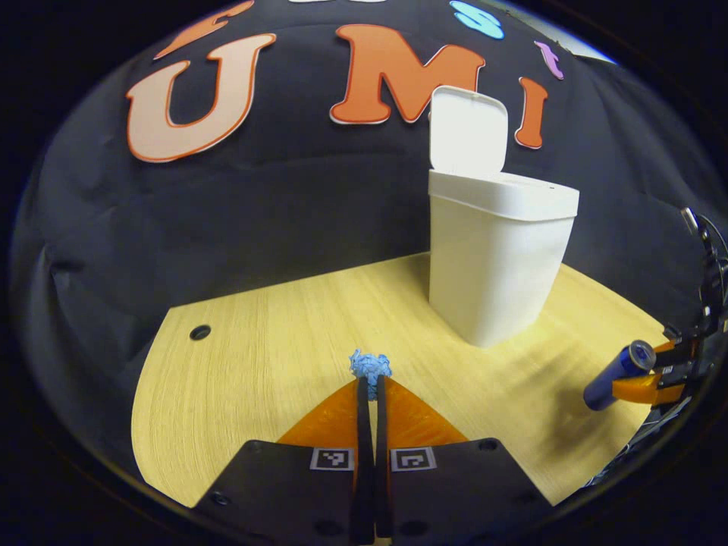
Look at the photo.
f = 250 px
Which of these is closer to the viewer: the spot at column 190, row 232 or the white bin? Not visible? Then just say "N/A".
the white bin
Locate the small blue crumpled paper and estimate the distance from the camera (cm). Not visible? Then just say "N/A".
column 370, row 365, 15.1 cm
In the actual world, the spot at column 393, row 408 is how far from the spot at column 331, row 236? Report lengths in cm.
around 46.4 cm
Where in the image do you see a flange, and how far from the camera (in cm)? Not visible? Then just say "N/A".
N/A
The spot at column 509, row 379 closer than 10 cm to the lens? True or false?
false
